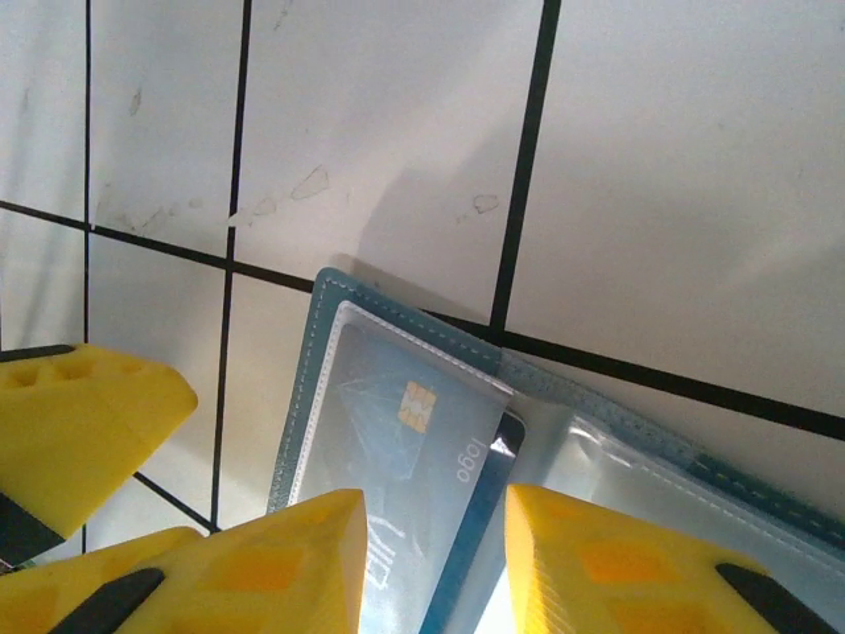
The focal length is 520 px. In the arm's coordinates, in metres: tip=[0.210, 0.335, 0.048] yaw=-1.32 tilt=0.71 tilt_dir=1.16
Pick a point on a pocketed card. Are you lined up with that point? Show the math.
Pocketed card: at (403, 423)
Where the gripper would land if it went straight down: (500, 472)
Offset right in the picture ≈ -0.026 m
Offset up in the picture ≈ 0.008 m
Picture right, in the arm's axes = (cos(yaw), sin(yaw)) = (cos(-1.32), sin(-1.32)) = (0.248, -0.969)
Picture up, in the arm's axes = (-sin(yaw), cos(yaw)) = (0.969, 0.248)
Move = offset right × picture right + offset up × picture up = -0.026 × (0.248, -0.969) + 0.008 × (0.969, 0.248) = (0.001, 0.027) m
Target = tip + move = (0.210, 0.335) + (0.001, 0.027) = (0.211, 0.362) m
Length of the move = √(0.001² + 0.027²) = 0.027 m
Lined up (within 0.02 m)? 0.027 ≥ 0.02, so no
